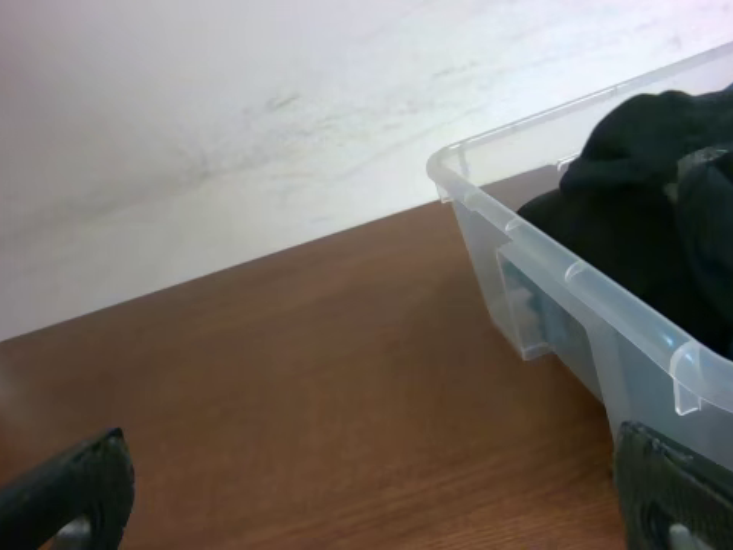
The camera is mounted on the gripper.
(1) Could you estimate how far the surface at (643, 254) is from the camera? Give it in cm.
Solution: 21.2 centimeters.
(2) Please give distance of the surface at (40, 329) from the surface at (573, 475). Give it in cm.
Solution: 67.5 centimeters.
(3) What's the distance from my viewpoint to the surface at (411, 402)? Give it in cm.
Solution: 34.5 centimeters.
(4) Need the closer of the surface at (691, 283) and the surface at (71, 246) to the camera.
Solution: The surface at (691, 283).
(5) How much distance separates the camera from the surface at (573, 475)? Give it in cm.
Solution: 26.2 centimeters.
